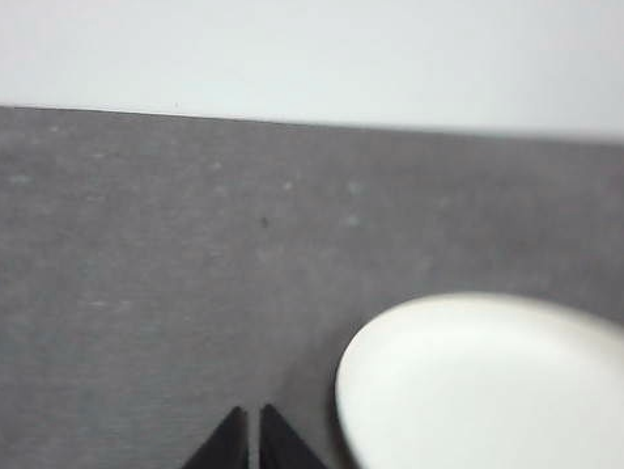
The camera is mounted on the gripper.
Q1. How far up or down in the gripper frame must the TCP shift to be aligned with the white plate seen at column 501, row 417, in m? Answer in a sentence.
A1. The up/down move of the end effector in its own frame that lines it up with the white plate seen at column 501, row 417 is 0.102 meters down.

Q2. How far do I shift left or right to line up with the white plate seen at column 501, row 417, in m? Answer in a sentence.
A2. The lateral offset of the white plate seen at column 501, row 417 from the gripper fingertips is 0.126 meters right.

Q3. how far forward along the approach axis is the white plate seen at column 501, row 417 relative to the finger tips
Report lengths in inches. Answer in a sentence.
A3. The approach-axis offset between the TCP and the white plate seen at column 501, row 417 is 6.2 inches.

